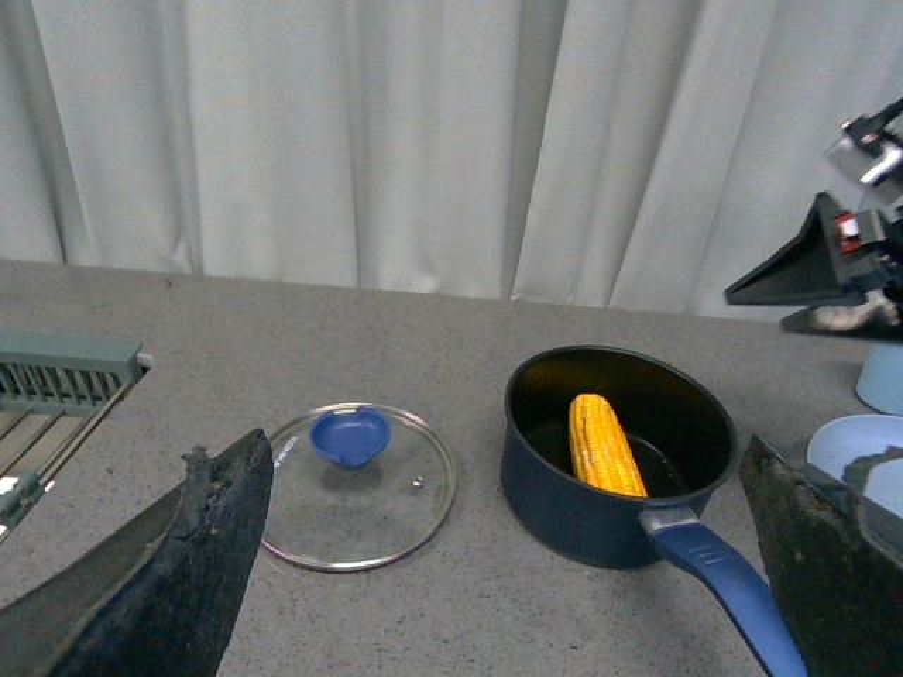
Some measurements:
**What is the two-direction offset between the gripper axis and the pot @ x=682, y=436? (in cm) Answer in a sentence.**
You'd move 18.4 centimeters right and 23.2 centimeters down.

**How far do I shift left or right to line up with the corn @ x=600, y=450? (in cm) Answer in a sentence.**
I'd say 10.3 centimeters right.

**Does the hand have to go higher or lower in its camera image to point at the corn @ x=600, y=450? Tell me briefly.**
Down, as the camera sees it.

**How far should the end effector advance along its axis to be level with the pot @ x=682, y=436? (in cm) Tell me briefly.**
The pot @ x=682, y=436: 28.9 centimeters.

